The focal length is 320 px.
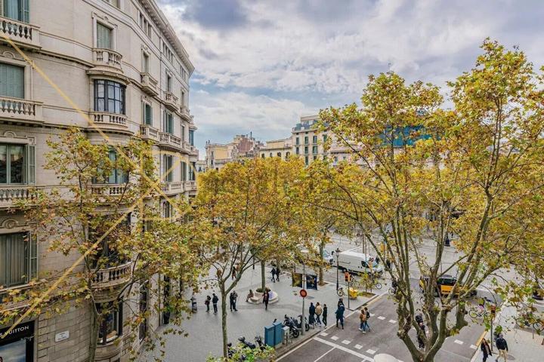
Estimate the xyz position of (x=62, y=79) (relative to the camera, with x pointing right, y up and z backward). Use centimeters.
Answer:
(-940, 456, -1427)

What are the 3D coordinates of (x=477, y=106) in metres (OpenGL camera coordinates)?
(5.91, 2.14, -9.16)

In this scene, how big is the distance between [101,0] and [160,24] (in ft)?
21.4

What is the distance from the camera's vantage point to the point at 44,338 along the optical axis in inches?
531

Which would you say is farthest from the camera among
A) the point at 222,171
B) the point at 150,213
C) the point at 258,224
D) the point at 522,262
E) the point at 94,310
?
the point at 222,171

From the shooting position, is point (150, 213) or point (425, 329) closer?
point (150, 213)

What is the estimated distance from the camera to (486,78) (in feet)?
28.1

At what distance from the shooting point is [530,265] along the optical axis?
8.27m

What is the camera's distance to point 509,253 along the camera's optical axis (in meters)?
9.21

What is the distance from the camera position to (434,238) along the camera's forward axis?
466 inches

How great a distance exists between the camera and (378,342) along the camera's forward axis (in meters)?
19.7

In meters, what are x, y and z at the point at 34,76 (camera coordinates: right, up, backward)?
(-10.03, 4.42, -13.42)

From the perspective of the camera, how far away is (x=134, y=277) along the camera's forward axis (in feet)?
39.3

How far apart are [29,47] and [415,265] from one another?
3574cm

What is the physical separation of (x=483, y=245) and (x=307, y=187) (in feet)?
18.2

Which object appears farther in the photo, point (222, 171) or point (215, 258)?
point (222, 171)

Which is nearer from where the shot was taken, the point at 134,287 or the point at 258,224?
the point at 134,287

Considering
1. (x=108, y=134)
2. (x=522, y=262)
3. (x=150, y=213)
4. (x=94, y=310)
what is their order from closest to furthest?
(x=522, y=262)
(x=94, y=310)
(x=150, y=213)
(x=108, y=134)

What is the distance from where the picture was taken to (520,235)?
9.17 m

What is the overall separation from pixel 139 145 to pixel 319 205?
692 centimetres

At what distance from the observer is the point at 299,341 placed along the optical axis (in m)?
20.1

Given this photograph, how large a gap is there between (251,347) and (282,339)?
7.84 feet

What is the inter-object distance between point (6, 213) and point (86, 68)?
24.0ft
